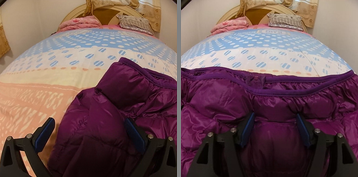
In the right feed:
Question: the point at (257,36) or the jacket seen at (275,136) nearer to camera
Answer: The jacket seen at (275,136)

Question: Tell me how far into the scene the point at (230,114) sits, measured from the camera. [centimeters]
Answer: Approx. 9.1 cm

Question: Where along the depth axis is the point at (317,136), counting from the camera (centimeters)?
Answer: Approx. 5.7 cm

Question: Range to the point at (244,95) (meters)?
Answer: Approx. 0.099 m

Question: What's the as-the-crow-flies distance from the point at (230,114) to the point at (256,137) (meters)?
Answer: Approx. 0.041 m

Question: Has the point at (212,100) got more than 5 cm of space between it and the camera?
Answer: Yes

